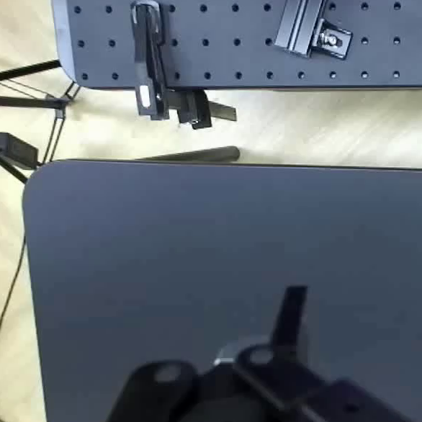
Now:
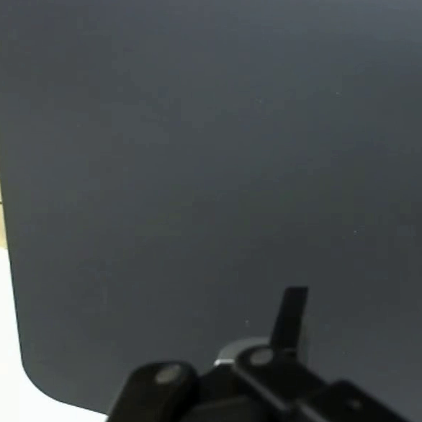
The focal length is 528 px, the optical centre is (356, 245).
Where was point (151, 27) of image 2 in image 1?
[176, 344]
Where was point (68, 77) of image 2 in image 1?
[111, 389]
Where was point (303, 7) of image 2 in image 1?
hidden
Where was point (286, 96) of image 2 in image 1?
hidden
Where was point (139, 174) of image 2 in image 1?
out of view
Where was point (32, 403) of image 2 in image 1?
out of view
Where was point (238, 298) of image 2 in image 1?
out of view
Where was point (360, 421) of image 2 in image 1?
on the gripper
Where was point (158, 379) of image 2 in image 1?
on the gripper
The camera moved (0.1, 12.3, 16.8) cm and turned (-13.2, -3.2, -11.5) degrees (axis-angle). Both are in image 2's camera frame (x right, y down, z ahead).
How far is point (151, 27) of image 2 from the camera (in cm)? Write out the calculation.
Match in image 1: (176, 344)
Lens distortion: small
Corrected for the turn = (176, 344) rotated by (13.2, 3.2, 11.5) degrees = (206, 187)
Disparity in y = 187 − 27 = 160 px
Pixels from centre = 187 − 245 = -58 px
Depth = (focal length × move down − pixels from centre × move ahead) ÷ disparity = (528 × 12.3 − (-58) × 16.8) ÷ 160 = (6494.4 − (-974.4)) ÷ 160 = 7468.8 ÷ 160 = 46.7 cm
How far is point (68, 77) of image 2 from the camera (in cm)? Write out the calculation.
Match in image 1: (111, 389)
Lens distortion: small
Corrected for the turn = (111, 389) rotated by (13.2, 3.2, 11.5) degrees = (141, 217)
Disparity in y = 217 − 77 = 140 px
Pixels from centre = 217 − 245 = -28 px
Depth = (focal length × move down − pixels from centre × move ahead) ÷ disparity = (528 × 12.3 − (-28) × 16.8) ÷ 140 = (6494.4 − (-470.4)) ÷ 140 = 6964.8 ÷ 140 = 49.7 cm
